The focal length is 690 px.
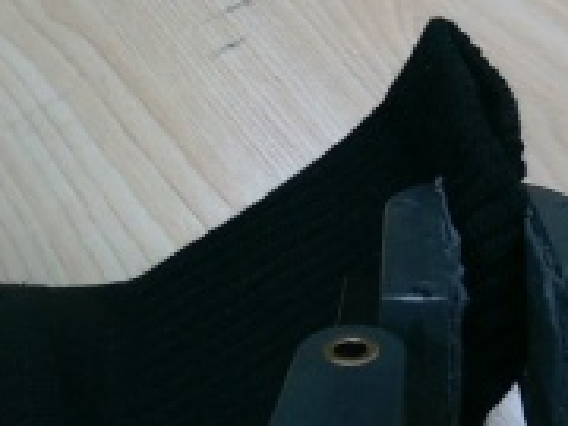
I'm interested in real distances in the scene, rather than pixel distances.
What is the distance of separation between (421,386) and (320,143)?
16.8 cm

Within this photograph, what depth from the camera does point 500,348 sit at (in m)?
0.089

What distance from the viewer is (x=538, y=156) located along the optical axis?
215 millimetres

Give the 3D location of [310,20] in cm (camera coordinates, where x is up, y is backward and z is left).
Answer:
(7.8, -27.8, -1.2)

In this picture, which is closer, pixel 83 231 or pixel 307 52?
pixel 83 231

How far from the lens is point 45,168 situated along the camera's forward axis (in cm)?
26.5

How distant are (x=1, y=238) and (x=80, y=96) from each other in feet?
0.211

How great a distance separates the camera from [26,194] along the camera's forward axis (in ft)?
0.851

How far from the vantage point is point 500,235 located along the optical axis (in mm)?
92

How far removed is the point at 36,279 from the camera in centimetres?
23.7

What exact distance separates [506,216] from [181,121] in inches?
7.28

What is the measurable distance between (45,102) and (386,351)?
244 millimetres

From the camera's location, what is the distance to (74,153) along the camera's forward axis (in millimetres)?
266

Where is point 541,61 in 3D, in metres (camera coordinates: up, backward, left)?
(0.055, -0.237, -0.094)

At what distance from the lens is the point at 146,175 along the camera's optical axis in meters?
0.251

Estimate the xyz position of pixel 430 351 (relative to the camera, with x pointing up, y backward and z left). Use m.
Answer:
(-0.016, -0.077, -0.017)

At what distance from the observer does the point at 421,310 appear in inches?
3.01

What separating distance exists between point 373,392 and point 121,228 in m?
0.187

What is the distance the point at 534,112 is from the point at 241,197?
104 mm
